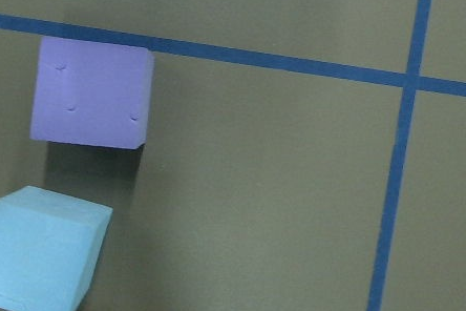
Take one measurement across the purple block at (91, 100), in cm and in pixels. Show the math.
Actual span ≈ 5.9 cm
Opposite edges: (86, 144), (98, 43)
Span in the image = √((98 − 86)² + (144 − 43)²) = 102 px
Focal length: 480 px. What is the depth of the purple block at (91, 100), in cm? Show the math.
Distance from the camera = focal length × actual span ÷ span in the image = 480 × 5.9 ÷ 102 = 27.8 cm
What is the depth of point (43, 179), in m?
0.34
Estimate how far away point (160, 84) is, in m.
0.34
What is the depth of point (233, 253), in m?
0.34
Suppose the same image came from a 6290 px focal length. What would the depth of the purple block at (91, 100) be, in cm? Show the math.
Distance from the camera = focal length × actual span ÷ span in the image = 6290 × 5.9 ÷ 102 = 363.8 cm
